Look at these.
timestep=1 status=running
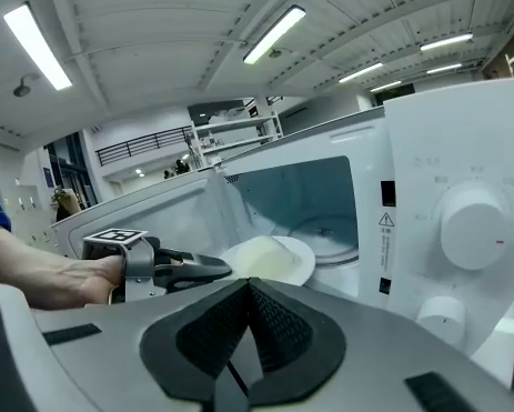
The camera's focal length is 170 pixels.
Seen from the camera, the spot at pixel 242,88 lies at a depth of 3.59 m.
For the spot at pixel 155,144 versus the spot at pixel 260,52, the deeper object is the spot at pixel 155,144.
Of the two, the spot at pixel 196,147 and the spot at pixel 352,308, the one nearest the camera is the spot at pixel 352,308.
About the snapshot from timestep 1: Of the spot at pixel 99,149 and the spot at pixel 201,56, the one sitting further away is the spot at pixel 99,149.
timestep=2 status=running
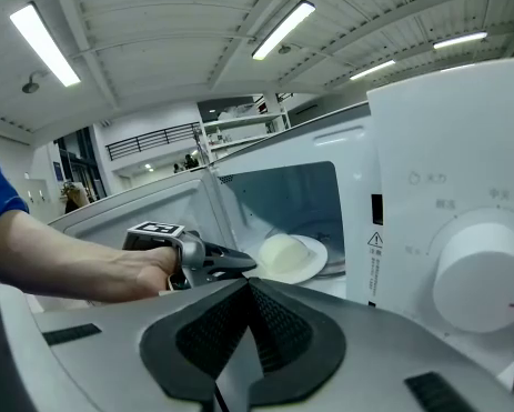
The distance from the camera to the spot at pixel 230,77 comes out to 3.11 m.
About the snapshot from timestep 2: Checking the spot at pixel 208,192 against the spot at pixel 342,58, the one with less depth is the spot at pixel 208,192.
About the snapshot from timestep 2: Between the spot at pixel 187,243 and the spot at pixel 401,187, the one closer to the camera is the spot at pixel 401,187.
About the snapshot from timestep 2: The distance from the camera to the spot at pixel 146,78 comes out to 2.12 m.
